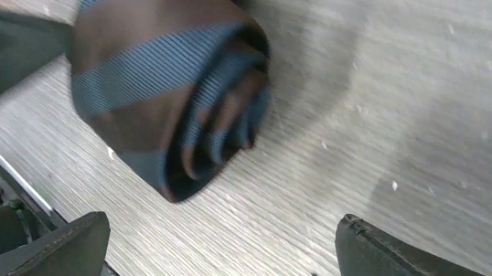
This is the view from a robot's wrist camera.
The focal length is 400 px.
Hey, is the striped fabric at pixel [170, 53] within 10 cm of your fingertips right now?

Yes

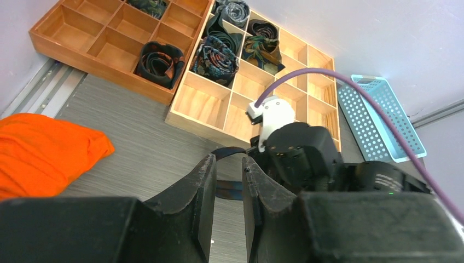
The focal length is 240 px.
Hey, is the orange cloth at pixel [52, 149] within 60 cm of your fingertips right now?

Yes

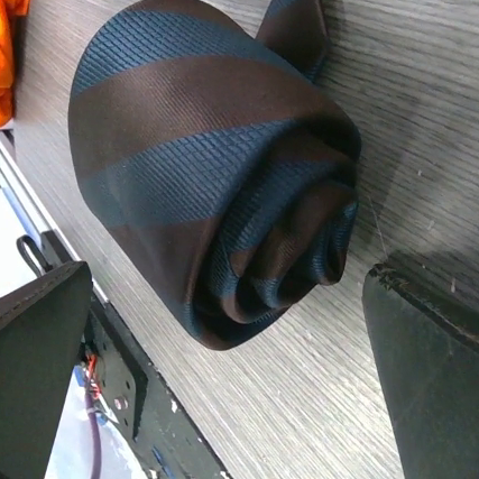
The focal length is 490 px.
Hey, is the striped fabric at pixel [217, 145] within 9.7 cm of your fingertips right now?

Yes

